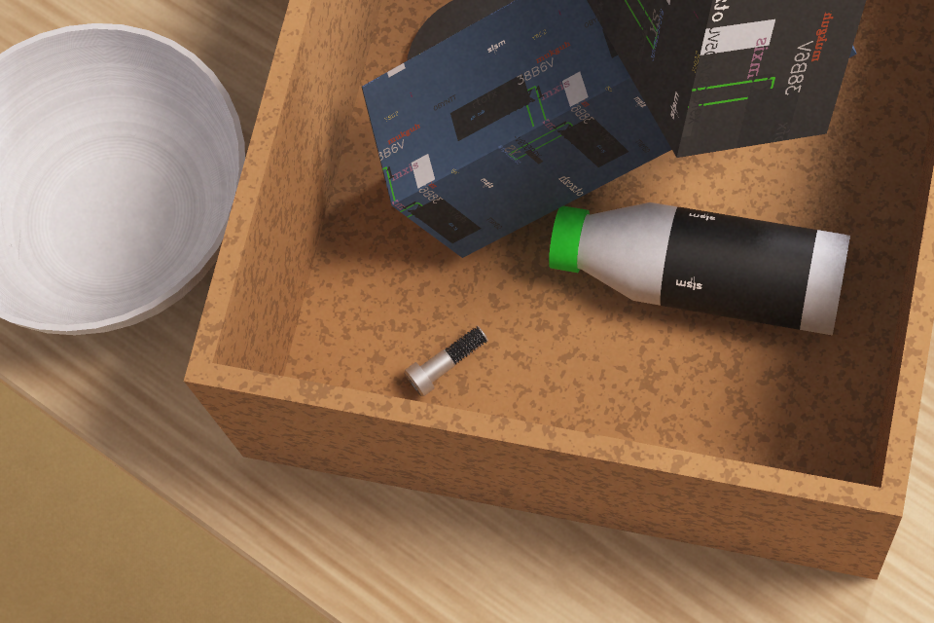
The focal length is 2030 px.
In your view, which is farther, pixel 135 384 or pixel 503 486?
pixel 135 384

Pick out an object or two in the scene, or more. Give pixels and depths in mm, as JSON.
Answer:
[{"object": "bowl", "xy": [110, 176], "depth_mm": 1018}, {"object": "bottle", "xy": [707, 262], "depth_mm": 922}]

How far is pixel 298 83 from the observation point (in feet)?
2.98

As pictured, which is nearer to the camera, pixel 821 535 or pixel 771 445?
pixel 821 535

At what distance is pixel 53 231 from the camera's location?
1011 millimetres

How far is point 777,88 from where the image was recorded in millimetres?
818

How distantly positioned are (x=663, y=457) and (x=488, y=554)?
0.479ft

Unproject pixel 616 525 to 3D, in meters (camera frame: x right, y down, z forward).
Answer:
(0.068, 0.097, 0.927)

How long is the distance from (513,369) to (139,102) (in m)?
0.23

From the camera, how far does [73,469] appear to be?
189.6 cm

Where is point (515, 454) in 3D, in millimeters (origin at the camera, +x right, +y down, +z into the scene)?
(20, 59, 845)

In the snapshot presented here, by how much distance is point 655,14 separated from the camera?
2.706 ft

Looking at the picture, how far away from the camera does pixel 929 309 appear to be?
829 millimetres

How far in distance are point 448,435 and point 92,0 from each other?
14.04 inches

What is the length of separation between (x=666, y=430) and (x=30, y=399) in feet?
1.01

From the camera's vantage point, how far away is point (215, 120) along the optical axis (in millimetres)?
990

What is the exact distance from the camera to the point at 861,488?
808mm
